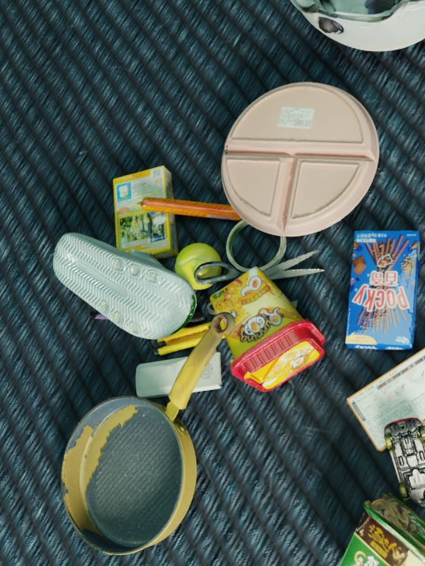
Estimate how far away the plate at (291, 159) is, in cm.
101.7
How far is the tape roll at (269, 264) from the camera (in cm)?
103.3
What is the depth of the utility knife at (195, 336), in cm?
101.0
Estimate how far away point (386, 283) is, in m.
0.936
